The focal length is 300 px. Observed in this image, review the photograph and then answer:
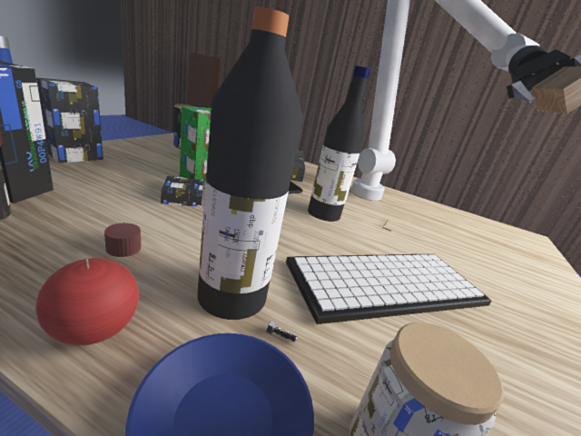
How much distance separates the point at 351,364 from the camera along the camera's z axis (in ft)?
1.081

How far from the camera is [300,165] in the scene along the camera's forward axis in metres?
0.850

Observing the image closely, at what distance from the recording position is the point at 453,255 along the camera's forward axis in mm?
618

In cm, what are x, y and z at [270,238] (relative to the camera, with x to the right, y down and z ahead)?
(-2.2, 2.2, 32.3)

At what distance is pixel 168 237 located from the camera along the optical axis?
0.480 m

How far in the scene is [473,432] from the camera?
18.3 cm

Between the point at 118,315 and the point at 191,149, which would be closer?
the point at 118,315

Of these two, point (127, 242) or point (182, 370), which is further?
point (127, 242)

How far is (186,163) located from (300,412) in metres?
0.566

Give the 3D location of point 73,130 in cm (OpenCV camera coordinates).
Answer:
(-46.5, -18.7, 64.9)

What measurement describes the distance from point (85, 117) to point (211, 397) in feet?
2.163

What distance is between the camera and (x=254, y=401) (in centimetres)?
26.9

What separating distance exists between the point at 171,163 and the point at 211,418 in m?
0.660

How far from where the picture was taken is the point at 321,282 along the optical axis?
16.63 inches

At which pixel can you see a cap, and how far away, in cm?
(123, 240), 40.6 cm

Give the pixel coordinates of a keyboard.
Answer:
[380, 286]

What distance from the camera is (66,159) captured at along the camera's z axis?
0.661 meters

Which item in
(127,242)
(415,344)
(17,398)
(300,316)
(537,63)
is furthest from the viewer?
(537,63)

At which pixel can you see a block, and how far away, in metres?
[559,91], 0.451 metres

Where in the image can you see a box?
(71,120)

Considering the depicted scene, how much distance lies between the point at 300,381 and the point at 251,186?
18.3 cm
